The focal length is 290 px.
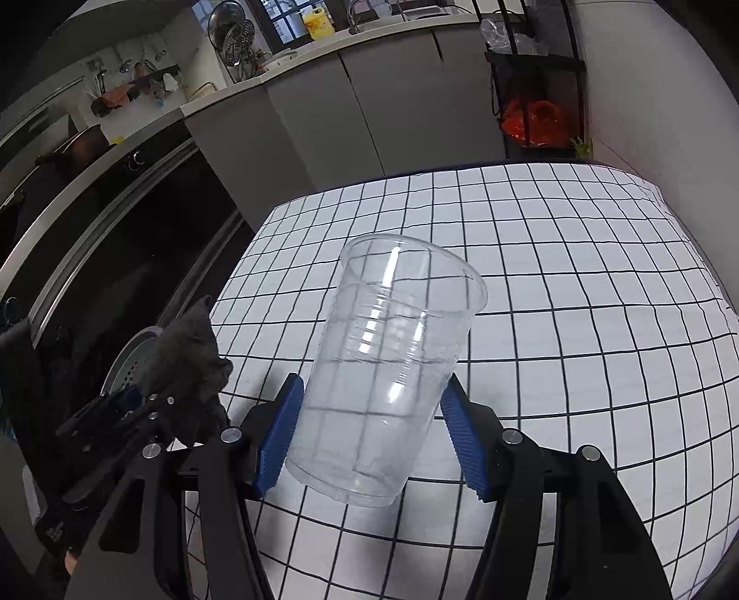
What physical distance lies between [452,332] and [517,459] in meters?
0.054

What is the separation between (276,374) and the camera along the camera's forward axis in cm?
27.1

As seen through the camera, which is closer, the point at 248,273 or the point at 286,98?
the point at 248,273

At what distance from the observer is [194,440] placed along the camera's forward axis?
0.162 meters

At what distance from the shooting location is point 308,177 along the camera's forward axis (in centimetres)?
120.7

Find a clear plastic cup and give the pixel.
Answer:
[388, 363]

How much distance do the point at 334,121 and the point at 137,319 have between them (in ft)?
3.353

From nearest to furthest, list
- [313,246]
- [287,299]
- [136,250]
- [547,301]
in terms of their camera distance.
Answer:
[547,301] < [287,299] < [313,246] < [136,250]

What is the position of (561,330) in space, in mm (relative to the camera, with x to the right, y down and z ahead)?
(161, 13, 201)

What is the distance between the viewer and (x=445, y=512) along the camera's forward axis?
5.94 inches

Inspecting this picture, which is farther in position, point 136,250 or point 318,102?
point 318,102

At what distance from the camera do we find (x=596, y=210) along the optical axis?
26.4 centimetres

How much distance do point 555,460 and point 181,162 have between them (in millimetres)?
912

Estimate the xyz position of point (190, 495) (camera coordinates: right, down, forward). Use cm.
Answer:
(-18.7, 18.7, 20.4)

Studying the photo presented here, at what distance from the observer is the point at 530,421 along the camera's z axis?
0.556 ft

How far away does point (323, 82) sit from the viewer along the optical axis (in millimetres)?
828

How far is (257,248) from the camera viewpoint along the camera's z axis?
45.5 cm

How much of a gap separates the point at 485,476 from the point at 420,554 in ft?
0.445
